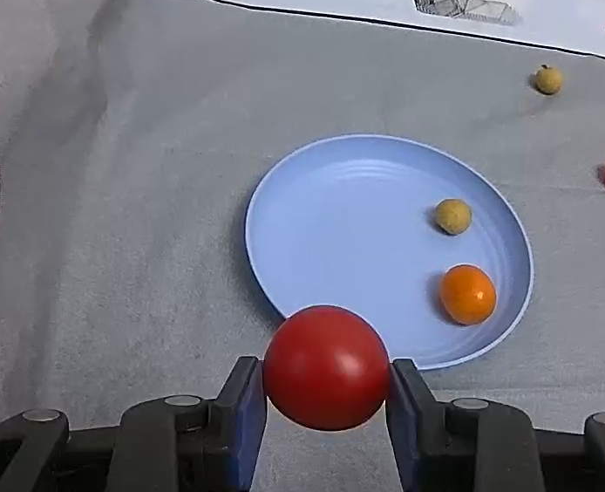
The spot at pixel (40, 226) sits 385mm from the camera.
Relative to the camera, the spot at pixel (206, 71) sits at a depth of 547mm.
The spot at pixel (40, 226) and the spot at pixel (316, 77) sit about 282mm from each other.
Of the spot at pixel (316, 77) and the spot at pixel (586, 218), the shallower in depth is the spot at pixel (586, 218).
distance from the spot at pixel (350, 114) to the spot at pixel (586, 218) is roughly 213mm
The z-distance from the camera to the spot at pixel (350, 114) is 534mm.
The actual distance between the spot at pixel (206, 71) and the spot at pixel (90, 72) is close to 130mm.
Measured from the camera, the spot at pixel (505, 228) is 448mm away.
